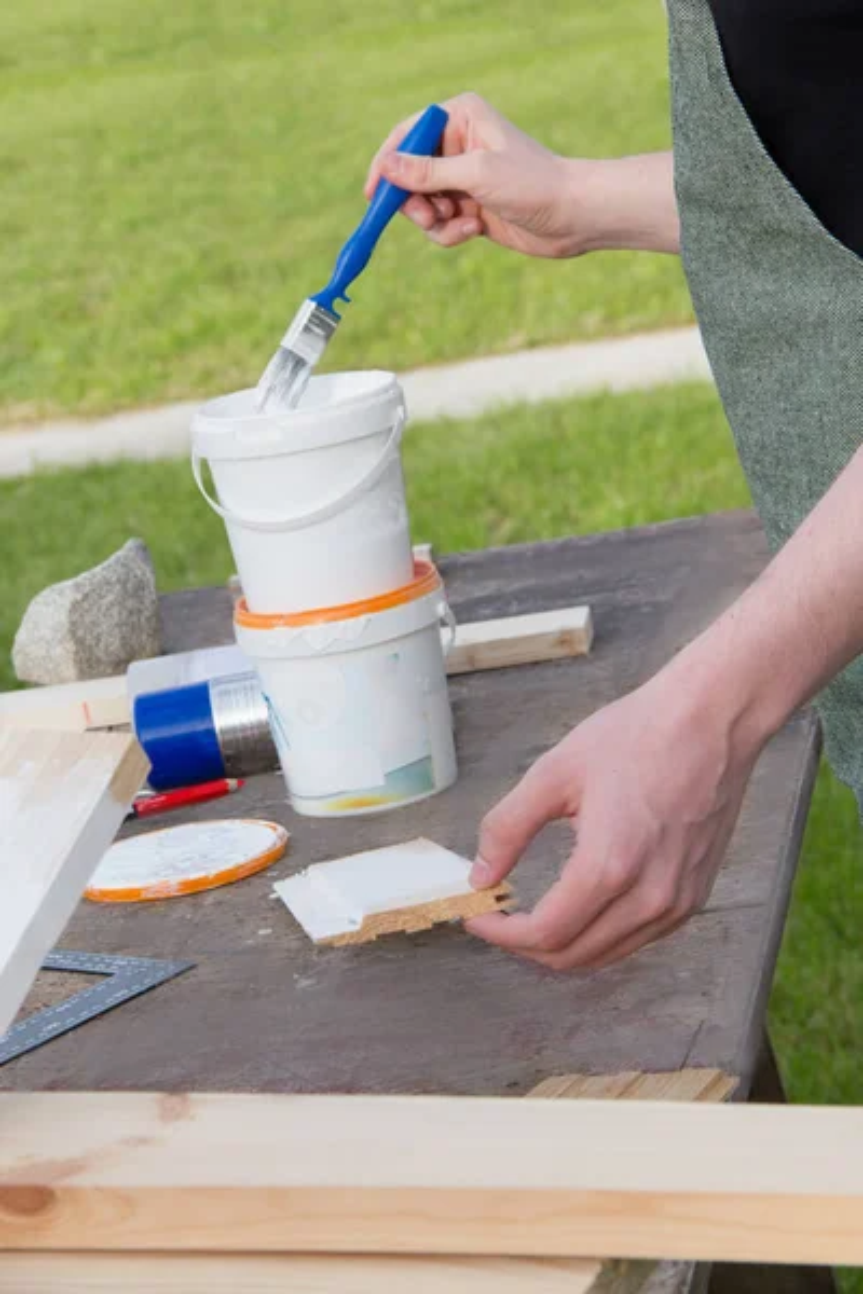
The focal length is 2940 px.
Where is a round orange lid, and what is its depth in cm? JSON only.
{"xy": [346, 609], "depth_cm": 169.3}
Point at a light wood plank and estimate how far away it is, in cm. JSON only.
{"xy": [521, 639], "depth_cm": 191.5}
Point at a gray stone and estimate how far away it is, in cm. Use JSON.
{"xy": [91, 622], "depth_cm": 206.8}
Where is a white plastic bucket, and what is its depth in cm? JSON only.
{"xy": [359, 699], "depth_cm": 170.2}
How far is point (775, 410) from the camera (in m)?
1.59
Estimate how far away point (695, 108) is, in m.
1.56
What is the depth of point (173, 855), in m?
1.66
